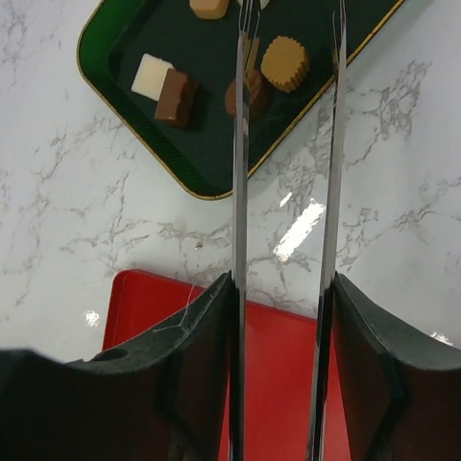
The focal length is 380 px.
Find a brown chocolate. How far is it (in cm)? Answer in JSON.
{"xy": [175, 105], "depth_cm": 25.5}
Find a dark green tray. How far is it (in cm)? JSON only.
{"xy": [123, 31], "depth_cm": 29.4}
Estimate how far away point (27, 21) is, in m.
0.33
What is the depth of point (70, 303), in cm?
31.1
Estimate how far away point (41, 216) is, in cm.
32.2
